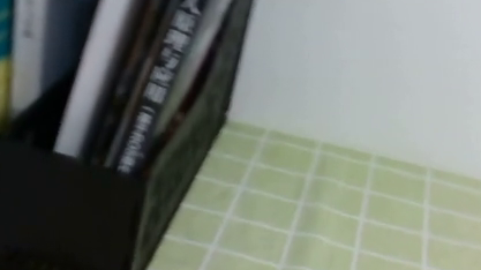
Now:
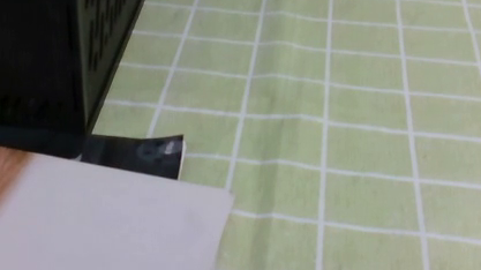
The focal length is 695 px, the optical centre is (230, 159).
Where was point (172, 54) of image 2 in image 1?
[213, 233]
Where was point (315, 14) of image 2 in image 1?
[349, 210]
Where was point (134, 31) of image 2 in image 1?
[184, 204]
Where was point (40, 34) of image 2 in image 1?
[105, 220]
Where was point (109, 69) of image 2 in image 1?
[155, 243]
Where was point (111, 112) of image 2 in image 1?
out of view
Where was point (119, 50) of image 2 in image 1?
[167, 224]
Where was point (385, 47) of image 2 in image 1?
[409, 255]
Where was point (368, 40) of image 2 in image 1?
[394, 245]
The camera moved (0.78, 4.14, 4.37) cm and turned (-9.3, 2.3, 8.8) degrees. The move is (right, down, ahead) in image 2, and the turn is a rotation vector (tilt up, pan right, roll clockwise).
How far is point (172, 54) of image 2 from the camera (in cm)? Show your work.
In image 1: (213, 233)
Lens distortion: small
Corrected for the turn = (213, 233) rotated by (9.3, -2.3, -8.8) degrees = (188, 124)
Disparity in y = 124 - 54 = 70 px
Pixels from centre = 124 - 159 = -35 px
Depth = (focal length × move down - pixels from centre × move ahead) / disparity = (695 × 4.14 - (-35) × 4.37) / 70 = (2877.3 - (-152.95)) / 70 = 3030.25 / 70 = 43.3 cm
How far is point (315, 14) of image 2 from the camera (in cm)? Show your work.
In image 1: (349, 210)
Lens distortion: small
Corrected for the turn = (349, 210) rotated by (9.3, -2.3, -8.8) degrees = (319, 81)
Disparity in y = 81 - 14 = 67 px
Pixels from centre = 81 - 159 = -78 px
Depth = (focal length × move down - pixels from centre × move ahead) / disparity = (695 × 4.14 - (-78) × 4.37) / 67 = (2877.3 - (-340.86)) / 67 = 3218.16 / 67 = 48.0 cm
